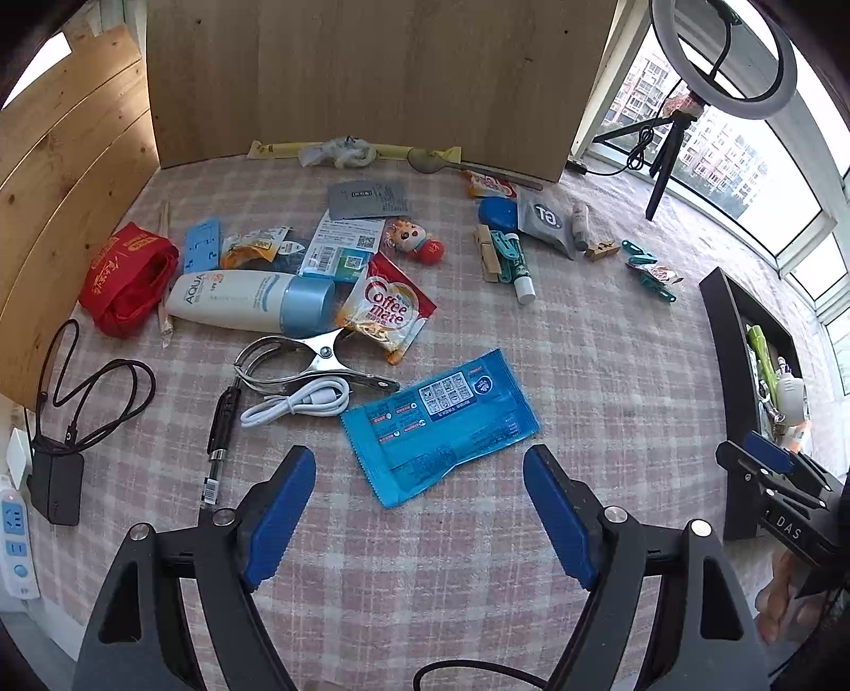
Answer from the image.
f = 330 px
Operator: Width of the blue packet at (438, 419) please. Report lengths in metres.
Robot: 0.060 m
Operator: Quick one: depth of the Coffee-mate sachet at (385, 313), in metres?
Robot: 0.224 m
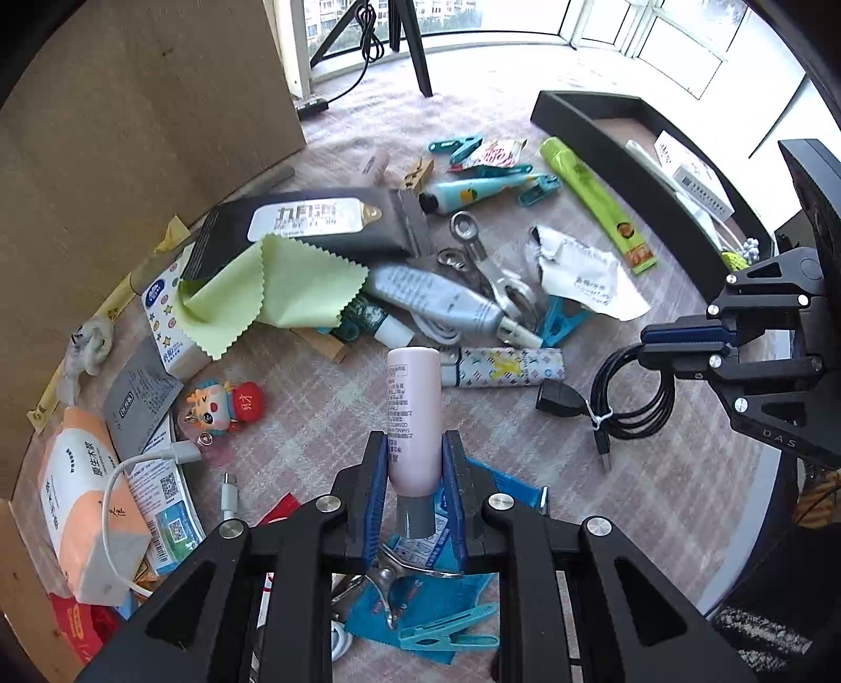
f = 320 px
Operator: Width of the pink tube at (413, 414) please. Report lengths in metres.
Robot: 0.019 m
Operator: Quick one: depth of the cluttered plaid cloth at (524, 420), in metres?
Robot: 0.180 m
